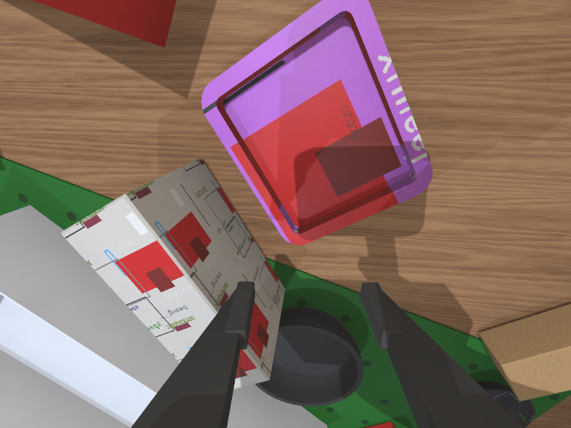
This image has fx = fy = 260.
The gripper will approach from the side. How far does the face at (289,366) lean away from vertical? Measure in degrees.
90
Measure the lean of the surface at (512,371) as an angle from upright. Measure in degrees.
89
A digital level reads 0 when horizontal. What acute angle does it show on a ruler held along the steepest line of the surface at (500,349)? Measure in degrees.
90
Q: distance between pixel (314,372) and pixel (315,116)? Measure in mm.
176
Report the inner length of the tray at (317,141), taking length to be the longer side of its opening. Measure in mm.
75
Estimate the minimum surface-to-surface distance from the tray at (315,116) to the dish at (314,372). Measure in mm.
50
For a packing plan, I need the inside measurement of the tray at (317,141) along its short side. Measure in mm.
64
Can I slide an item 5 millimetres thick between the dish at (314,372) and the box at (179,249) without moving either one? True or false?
true
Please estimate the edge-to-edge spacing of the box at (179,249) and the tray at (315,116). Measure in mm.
20
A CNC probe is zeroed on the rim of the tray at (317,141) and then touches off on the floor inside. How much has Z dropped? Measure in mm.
9
